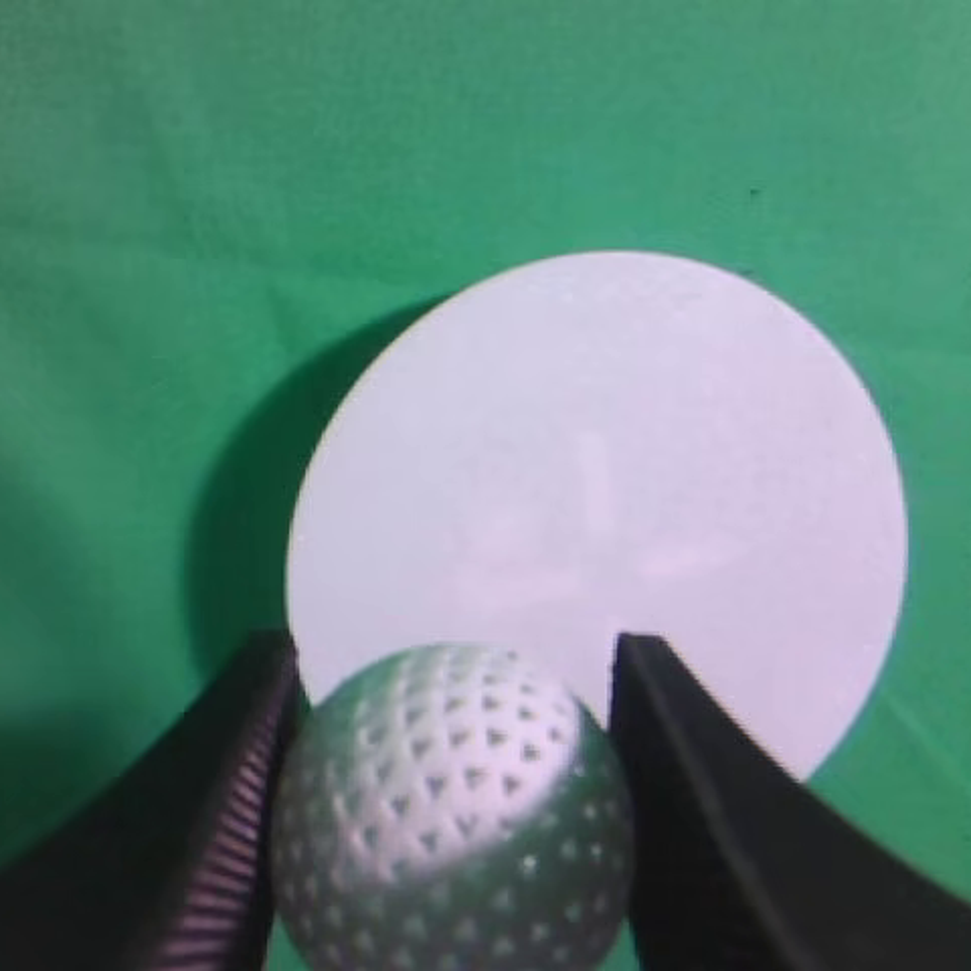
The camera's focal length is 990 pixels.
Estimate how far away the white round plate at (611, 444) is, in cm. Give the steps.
Actual size ≈ 11.5 cm
Opposite edges: (318, 451), (905, 544)
Size in the image = √((905 − 318)² + (544 − 451)²) = 594 px
Depth = focal length × actual size / size in the image = 990 × 11.5 / 594 = 19.2 cm
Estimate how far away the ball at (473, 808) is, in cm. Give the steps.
Actual size ≈ 3.5 cm
Opposite edges: (274, 808), (630, 808)
Size in the image = 630 − 274 = 356 px
Depth = focal length × actual size / size in the image = 990 × 3.5 / 356 = 9.7 cm
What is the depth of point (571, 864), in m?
0.09
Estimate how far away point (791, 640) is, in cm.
19.5
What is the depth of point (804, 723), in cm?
19.7
